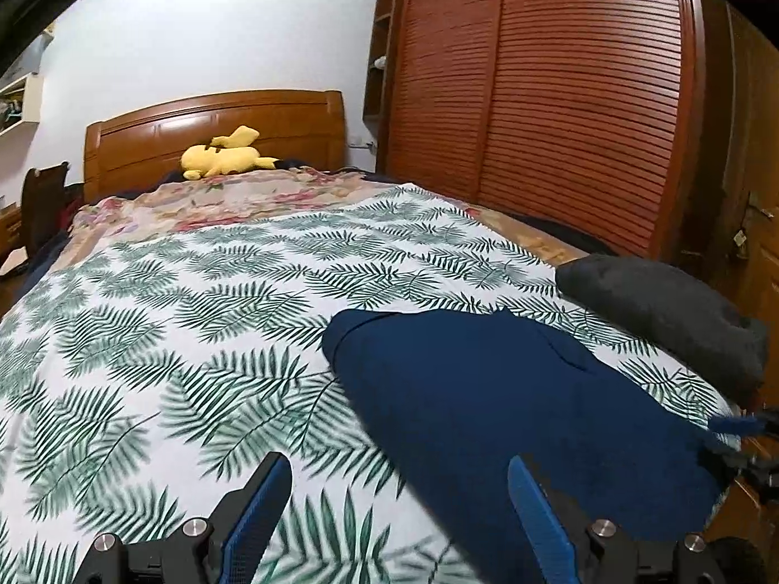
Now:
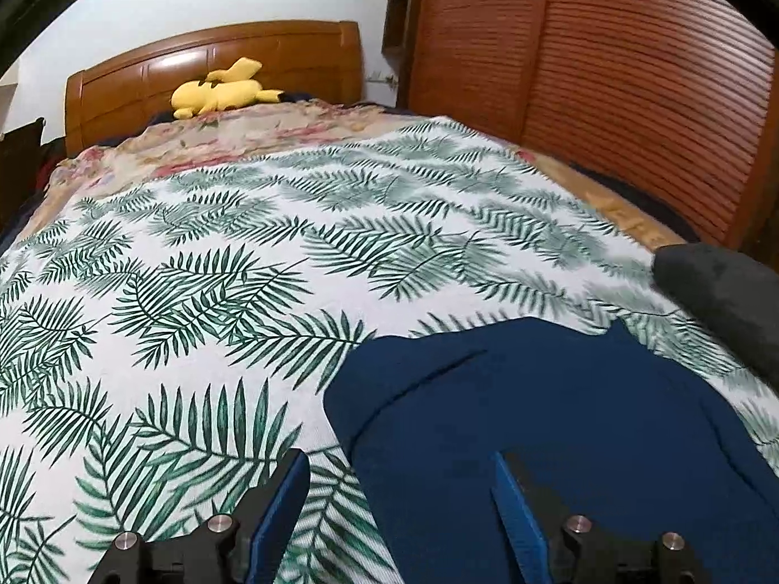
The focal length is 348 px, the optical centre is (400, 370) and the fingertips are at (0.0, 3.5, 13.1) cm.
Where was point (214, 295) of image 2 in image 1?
[249, 308]
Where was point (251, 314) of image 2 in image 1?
[275, 316]
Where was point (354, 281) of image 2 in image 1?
[338, 300]
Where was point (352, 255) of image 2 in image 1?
[337, 287]
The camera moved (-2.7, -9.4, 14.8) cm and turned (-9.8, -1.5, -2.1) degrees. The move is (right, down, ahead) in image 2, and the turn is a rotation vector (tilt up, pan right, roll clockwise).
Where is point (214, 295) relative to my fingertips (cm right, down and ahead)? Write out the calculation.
Same point in image 1: (249, 308)
Lens distortion: large, but it has little effect on this depth
With the camera's turn undone = (249, 308) rotated by (9.8, 1.5, 2.1) degrees = (256, 239)
Disparity in y = 239 - 295 = -56 px
Pixels from centre = 239 - 370 = -131 px
Depth = (focal length × move down - pixels from centre × move ahead) / disparity = (348 × (-9.4) - (-131) × 14.8) / (-56) = (-3271.2 - (-1938.8)) / (-56) = -1332.4 / (-56) = 23.8 cm
Right of the camera ≈ -14.4 cm
Down from the camera ≈ -5.8 cm
From the fingertips = (right, down, depth) - fingertips = (-14.4, -5.8, 23.8) - (0.0, 3.5, 13.1) = (-14.4, -9.3, 10.7) cm
Between the fingers? no
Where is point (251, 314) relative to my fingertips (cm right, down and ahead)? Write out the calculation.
Same point in image 1: (275, 316)
Lens distortion: small
With the camera's turn undone = (275, 316) rotated by (9.8, 1.5, 2.1) degrees = (283, 249)
Disparity in y = 249 - 314 = -65 px
Pixels from centre = 249 - 370 = -121 px
Depth = (focal length × move down - pixels from centre × move ahead) / disparity = (348 × (-9.4) - (-121) × 14.8) / (-65) = (-3271.2 - (-1790.8)) / (-65) = -1480.4 / (-65) = 22.8 cm
Right of the camera ≈ -10.5 cm
Down from the camera ≈ -4.0 cm
From the fingertips = (right, down, depth) - fingertips = (-10.5, -4.0, 22.8) - (0.0, 3.5, 13.1) = (-10.5, -7.5, 9.7) cm
Between the fingers? no
